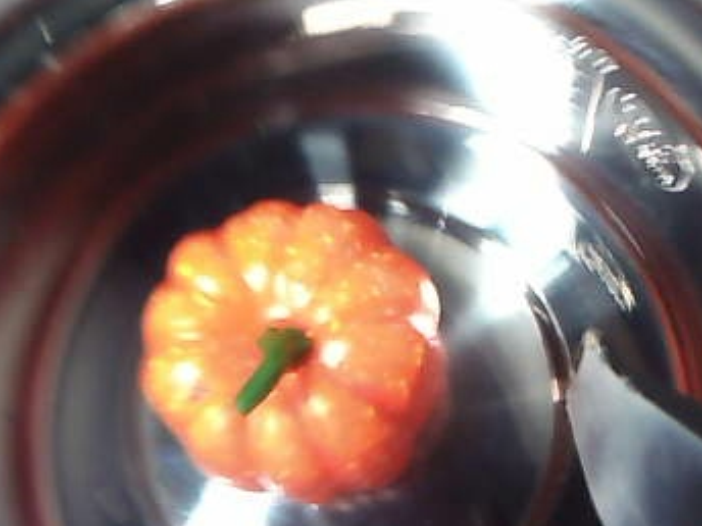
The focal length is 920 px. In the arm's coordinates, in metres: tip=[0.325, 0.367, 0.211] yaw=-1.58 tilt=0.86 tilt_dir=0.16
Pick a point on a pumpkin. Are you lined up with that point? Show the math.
Pumpkin: at (292, 347)
Where the gripper would land if it went straight down: (324, 481)
Offset right in the image ≈ -0.005 m
Offset up in the image ≈ 0.028 m
Image right, in the arm's axes = (cos(yaw), sin(yaw)) = (cos(-1.58), sin(-1.58)) = (-0.009, -1.000)
Image up, in the arm's axes = (-sin(yaw), cos(yaw)) = (1.000, -0.009)
Move = offset right × image right + offset up × image up = -0.005 × (-0.009, -1.000) + 0.028 × (1.000, -0.009) = (0.028, 0.005) m
Target = tip + move = (0.325, 0.367) + (0.028, 0.005) = (0.353, 0.372) m
Length of the move = √(0.028² + 0.005²) = 0.028 m
Lined up (within 0.02 m)? 0.028 ≥ 0.02, so no
